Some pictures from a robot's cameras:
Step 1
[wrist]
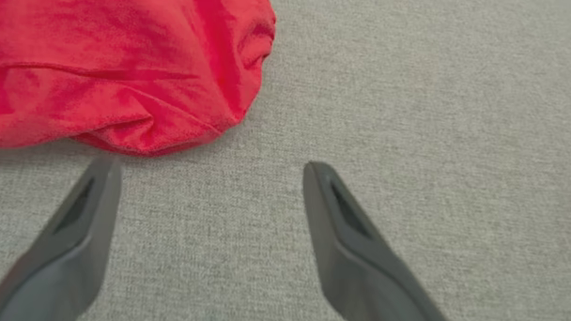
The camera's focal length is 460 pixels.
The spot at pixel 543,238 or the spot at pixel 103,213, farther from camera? the spot at pixel 543,238
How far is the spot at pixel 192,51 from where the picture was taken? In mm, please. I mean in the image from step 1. 164 mm
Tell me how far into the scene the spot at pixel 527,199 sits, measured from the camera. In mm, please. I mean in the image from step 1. 226 mm
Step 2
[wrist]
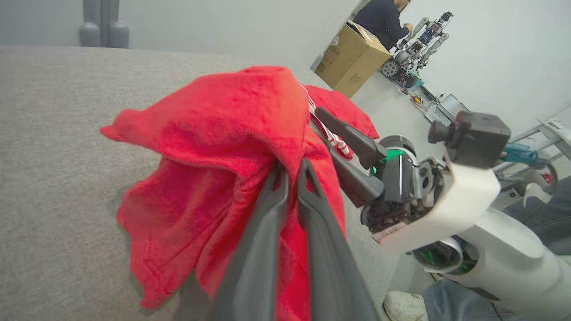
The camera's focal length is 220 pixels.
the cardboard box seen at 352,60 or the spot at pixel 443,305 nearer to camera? the spot at pixel 443,305
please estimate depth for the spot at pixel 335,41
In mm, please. 1105 mm
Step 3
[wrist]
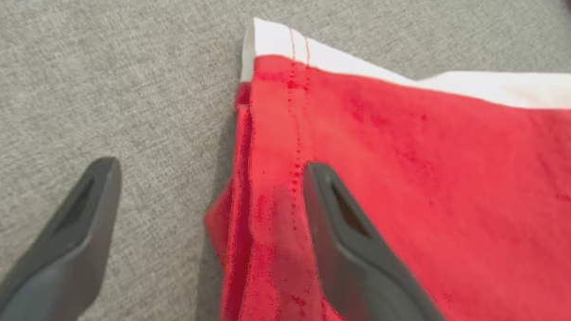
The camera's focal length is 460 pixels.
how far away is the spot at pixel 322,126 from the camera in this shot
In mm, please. 151 mm
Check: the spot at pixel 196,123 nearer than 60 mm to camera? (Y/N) N
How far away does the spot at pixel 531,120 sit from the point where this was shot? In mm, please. 201 mm
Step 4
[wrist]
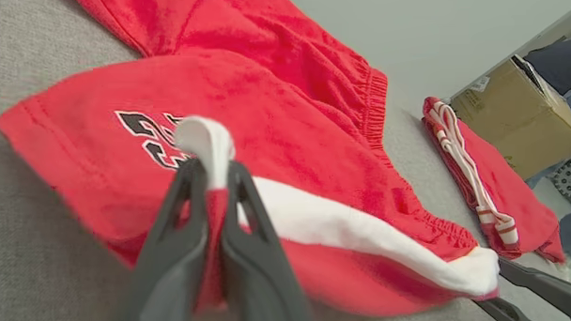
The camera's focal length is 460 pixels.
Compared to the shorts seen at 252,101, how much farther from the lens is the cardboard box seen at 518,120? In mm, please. 1018 mm
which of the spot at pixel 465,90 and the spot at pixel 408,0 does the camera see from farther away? the spot at pixel 465,90
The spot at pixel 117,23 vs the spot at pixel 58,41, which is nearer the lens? the spot at pixel 58,41
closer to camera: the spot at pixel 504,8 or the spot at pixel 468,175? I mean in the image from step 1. the spot at pixel 468,175
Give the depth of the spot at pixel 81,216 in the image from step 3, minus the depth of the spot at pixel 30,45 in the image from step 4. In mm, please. -104 mm
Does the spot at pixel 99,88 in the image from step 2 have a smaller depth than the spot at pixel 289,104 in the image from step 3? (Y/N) N
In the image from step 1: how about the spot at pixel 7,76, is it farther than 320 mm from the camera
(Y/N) N
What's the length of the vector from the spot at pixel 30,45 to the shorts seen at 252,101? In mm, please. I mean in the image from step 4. 114 mm
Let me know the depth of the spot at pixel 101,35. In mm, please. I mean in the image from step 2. 480 mm
